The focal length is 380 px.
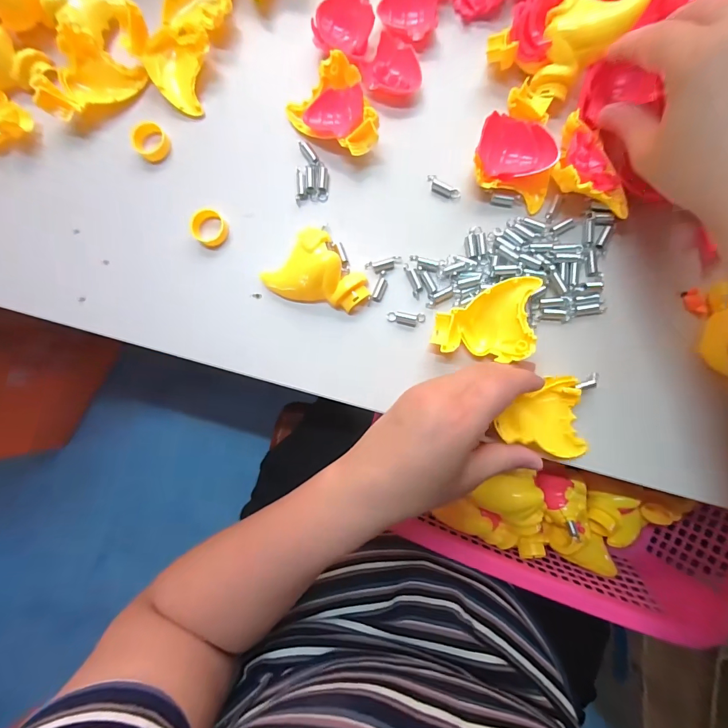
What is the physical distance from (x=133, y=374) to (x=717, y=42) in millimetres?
1196

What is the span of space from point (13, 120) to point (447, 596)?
1.696 ft

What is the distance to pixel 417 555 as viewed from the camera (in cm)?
36.1

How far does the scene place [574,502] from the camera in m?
0.319

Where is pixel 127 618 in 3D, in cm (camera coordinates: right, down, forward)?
(-17.6, 18.9, 28.0)

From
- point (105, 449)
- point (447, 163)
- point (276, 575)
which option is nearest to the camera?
point (276, 575)

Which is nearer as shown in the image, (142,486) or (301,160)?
(301,160)

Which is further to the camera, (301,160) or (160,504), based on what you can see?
(160,504)

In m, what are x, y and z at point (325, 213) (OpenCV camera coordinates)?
(-0.029, -0.116, 0.290)

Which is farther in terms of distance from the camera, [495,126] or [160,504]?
[160,504]

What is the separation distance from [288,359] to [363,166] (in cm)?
16.1

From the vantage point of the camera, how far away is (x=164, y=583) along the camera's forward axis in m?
0.296

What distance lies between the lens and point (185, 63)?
29.7 centimetres

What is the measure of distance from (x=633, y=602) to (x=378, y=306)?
35.4 cm

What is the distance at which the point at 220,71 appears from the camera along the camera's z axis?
29.7 centimetres

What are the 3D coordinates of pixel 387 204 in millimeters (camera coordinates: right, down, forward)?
(18, -124, 292)

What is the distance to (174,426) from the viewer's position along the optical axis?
3.704 feet

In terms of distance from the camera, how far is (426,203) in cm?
28.9

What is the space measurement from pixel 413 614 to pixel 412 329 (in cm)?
24.4

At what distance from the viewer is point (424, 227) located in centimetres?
28.7

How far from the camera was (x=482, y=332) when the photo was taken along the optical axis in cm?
27.5

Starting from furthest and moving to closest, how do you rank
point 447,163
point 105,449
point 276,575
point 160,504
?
point 160,504
point 105,449
point 447,163
point 276,575

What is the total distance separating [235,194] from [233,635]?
0.333 meters
